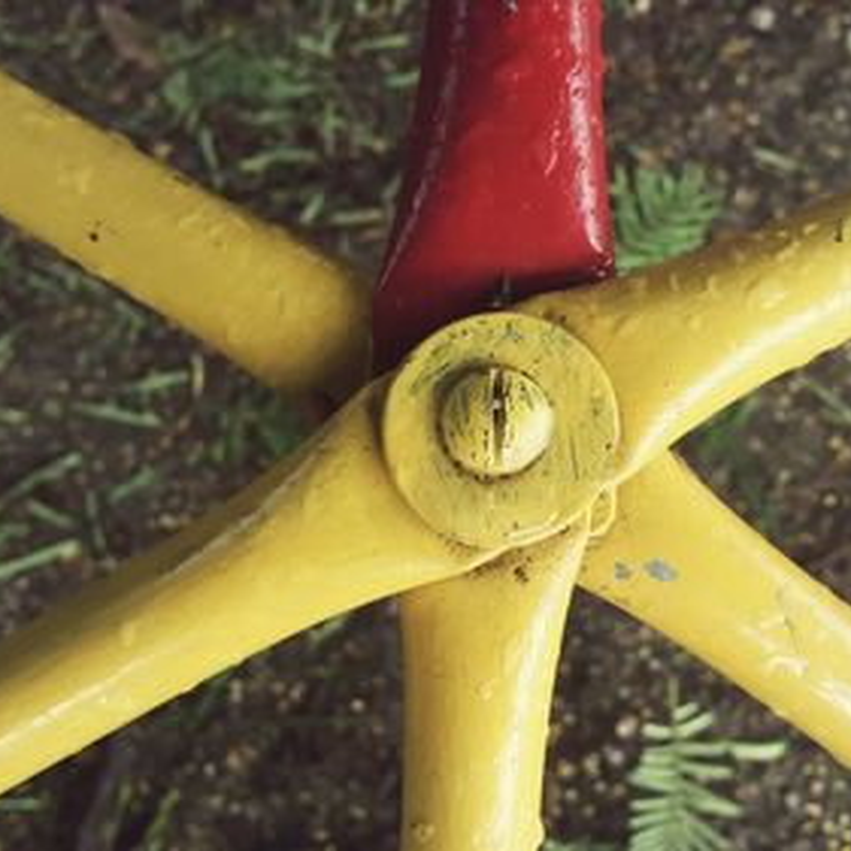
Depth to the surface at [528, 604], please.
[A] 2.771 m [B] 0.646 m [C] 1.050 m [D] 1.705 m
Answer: B
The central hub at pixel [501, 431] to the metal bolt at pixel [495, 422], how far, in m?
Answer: 0.002 m
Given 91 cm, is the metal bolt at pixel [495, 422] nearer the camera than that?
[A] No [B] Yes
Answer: B
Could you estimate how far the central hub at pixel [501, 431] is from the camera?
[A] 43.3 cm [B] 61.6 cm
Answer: B
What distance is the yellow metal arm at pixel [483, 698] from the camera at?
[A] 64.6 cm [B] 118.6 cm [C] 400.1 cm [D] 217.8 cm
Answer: A
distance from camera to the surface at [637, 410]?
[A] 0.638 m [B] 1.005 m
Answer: A
